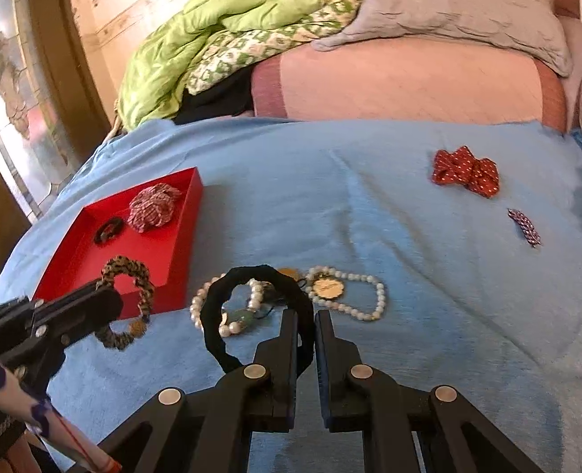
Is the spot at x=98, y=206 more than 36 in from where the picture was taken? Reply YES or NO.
NO

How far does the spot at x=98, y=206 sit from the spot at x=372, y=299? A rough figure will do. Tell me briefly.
Approximately 18 in.

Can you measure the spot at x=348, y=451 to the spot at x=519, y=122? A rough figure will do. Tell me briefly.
Somewhere around 27 in.

